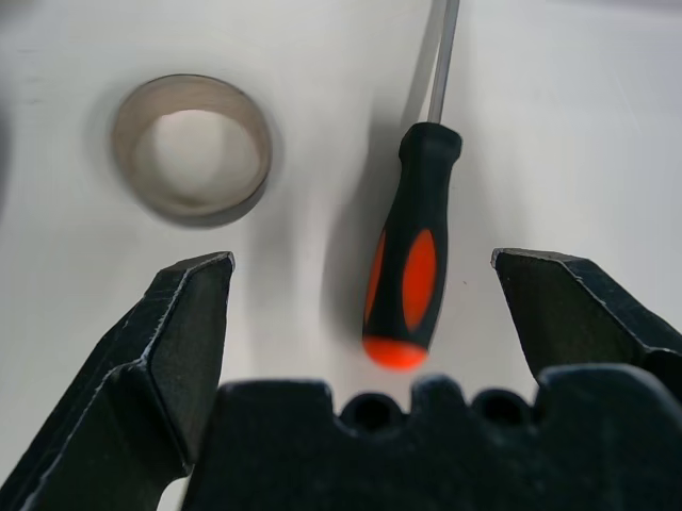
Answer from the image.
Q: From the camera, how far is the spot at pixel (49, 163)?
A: About 5.2 inches.
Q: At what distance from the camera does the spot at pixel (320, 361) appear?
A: About 5.5 inches.
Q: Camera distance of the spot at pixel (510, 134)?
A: About 7.1 inches.
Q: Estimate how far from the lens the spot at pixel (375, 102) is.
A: About 6.6 inches.
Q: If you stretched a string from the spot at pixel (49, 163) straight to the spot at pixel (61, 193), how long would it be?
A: About 0.4 inches.
